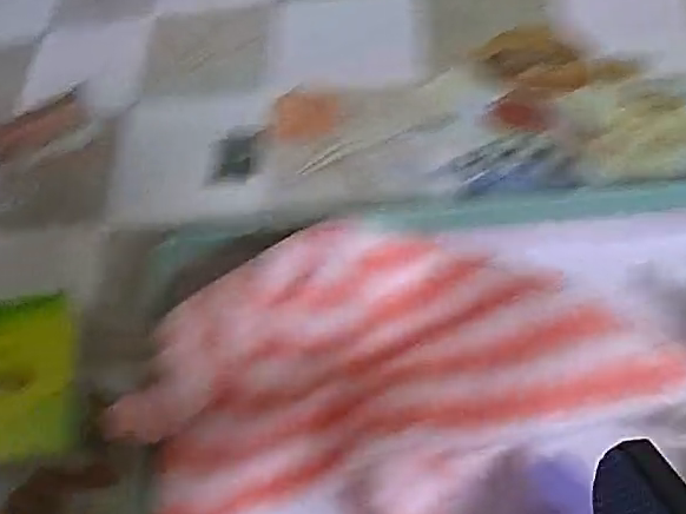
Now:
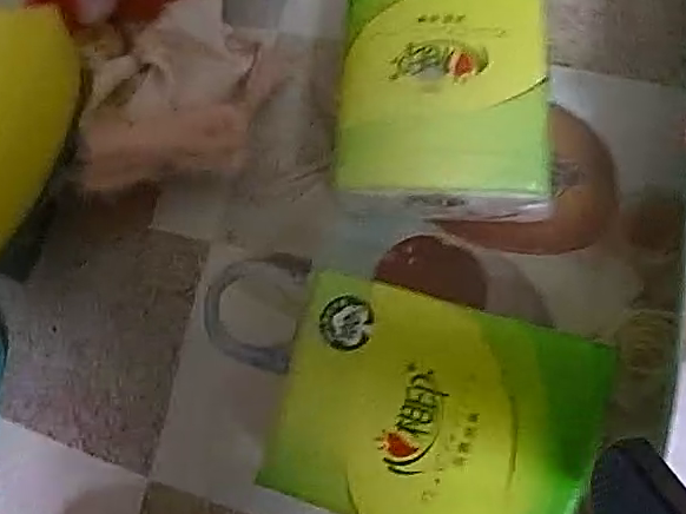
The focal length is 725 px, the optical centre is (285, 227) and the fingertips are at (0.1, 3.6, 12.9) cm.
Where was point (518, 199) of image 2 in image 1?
[64, 457]
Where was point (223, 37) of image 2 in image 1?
out of view
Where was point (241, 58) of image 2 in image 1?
out of view
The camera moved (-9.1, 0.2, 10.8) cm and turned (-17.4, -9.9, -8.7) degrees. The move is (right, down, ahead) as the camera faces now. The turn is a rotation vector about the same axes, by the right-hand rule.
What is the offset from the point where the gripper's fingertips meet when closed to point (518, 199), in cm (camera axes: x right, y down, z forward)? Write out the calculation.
In image 1: (64, 457)
Lens distortion: too large to triangulate
Depth: about 14.2 cm
Right of the camera = (x - centre x) * depth / focal length = (518 - 285) * 14.2 / 725 = 4.6 cm
Down from the camera = (y - centre y) * depth / focal length = (199 - 227) * 14.2 / 725 = -0.5 cm
Offset = (right, down, depth) - fingertips = (4.6, -0.5, 14.2) - (0.1, 3.6, 12.9) = (4.5, -4.1, 1.3) cm
Between the fingers? no
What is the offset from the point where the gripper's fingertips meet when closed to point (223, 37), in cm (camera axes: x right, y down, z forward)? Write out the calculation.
In image 1: out of view, so can't triangulate
Depth: about 17.8 cm
Right of the camera: about -1.6 cm
Down from the camera: about -4.8 cm
Offset = (right, down, depth) - fingertips = (-1.6, -4.8, 17.8) - (0.1, 3.6, 12.9) = (-1.7, -8.4, 4.9) cm
Between the fingers? no
